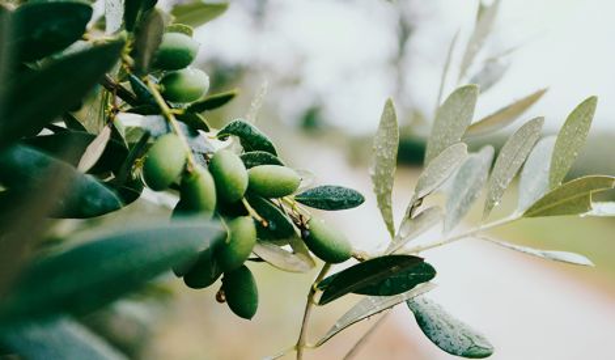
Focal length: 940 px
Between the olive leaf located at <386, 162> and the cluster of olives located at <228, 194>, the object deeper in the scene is the olive leaf.
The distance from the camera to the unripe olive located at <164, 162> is 0.310 m.
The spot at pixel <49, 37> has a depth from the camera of 0.296 m.
